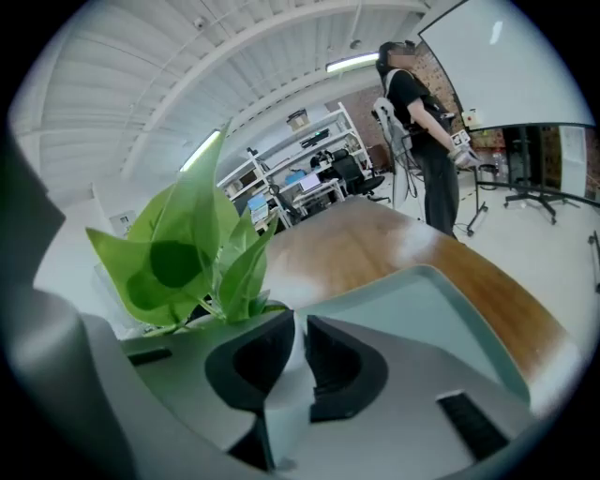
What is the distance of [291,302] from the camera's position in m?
0.284

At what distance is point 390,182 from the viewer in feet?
9.856

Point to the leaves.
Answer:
[187, 252]

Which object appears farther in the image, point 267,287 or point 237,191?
point 237,191

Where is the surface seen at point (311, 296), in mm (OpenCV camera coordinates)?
(25, 120, 271)

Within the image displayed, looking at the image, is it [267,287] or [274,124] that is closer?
[267,287]

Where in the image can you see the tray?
(441,319)

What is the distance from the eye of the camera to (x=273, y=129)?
2881 millimetres

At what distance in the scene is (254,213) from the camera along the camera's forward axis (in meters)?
2.269

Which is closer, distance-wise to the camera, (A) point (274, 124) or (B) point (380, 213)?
(B) point (380, 213)

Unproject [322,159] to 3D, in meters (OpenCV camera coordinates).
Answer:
(0.457, -1.489, 2.505)

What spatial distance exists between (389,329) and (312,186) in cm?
244.9

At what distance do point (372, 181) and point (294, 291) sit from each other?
2.275 m

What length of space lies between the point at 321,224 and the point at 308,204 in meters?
1.798

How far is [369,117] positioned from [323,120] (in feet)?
9.373

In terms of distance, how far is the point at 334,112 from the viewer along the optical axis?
6.645 ft

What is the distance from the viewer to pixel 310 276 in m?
0.330

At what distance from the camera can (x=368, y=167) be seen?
2340mm

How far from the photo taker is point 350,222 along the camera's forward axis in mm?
466
